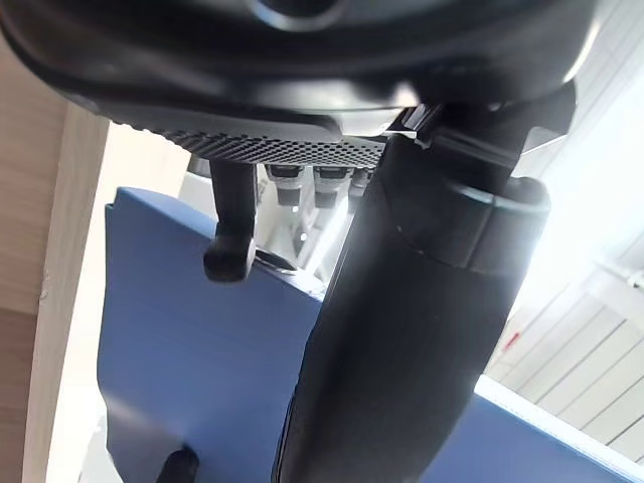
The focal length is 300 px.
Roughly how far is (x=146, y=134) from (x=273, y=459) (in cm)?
18.5

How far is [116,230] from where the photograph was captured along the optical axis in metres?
0.127

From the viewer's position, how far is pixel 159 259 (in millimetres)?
125

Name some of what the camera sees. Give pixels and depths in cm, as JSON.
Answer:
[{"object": "folder", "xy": [181, 352], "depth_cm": 13.3}]

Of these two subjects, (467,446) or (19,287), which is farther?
(19,287)

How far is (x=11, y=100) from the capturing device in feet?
0.400

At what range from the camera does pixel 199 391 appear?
5.37 inches

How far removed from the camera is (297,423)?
0.061m

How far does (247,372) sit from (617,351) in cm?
217.5

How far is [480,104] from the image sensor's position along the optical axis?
4.6cm

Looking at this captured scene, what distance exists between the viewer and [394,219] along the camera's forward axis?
0.047 m

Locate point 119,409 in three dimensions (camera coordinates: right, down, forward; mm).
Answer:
(-111, 78, 156)

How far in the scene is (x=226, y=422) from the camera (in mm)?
137

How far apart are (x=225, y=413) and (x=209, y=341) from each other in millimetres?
36

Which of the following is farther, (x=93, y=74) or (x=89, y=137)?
(x=89, y=137)

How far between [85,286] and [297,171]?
13.9 cm

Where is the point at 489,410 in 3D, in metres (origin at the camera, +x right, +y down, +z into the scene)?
(0.060, 0.058, 0.115)
